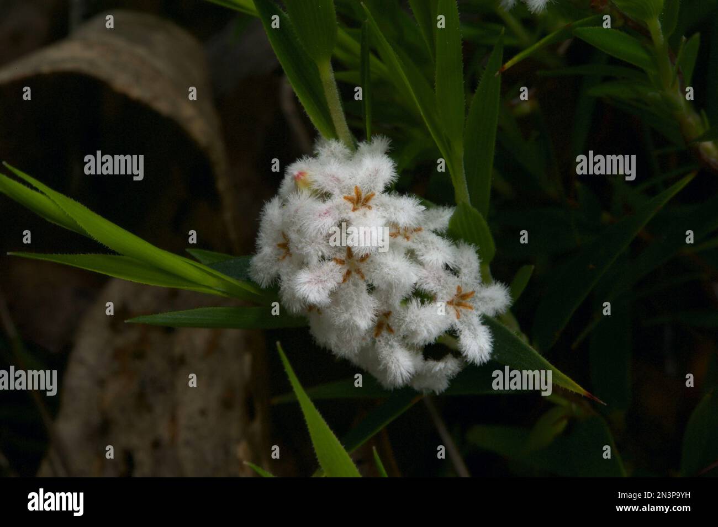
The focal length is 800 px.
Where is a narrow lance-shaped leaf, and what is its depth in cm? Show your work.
Position in the image: (120, 270)
Opposite edges: (10, 253), (225, 293)
Size in the image = √((225 - 10)² + (293 - 253)²) = 219 px
Physical size ≈ 2.2 cm
Distance = focal length · physical size / size in the image = 800 · 2.2 / 219 = 8.0 cm
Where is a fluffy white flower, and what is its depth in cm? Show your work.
Position in the image: (373, 269)
Opposite edges: (285, 174), (466, 363)
Size in the image = √((466 - 285)² + (363 - 174)²) = 262 px
Physical size ≈ 2.6 cm
Distance = focal length · physical size / size in the image = 800 · 2.6 / 262 = 7.9 cm
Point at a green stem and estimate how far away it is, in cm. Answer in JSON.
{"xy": [334, 103], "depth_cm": 8.3}
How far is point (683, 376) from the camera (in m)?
0.124
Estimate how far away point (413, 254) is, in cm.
7.9
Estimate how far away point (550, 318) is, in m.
0.097
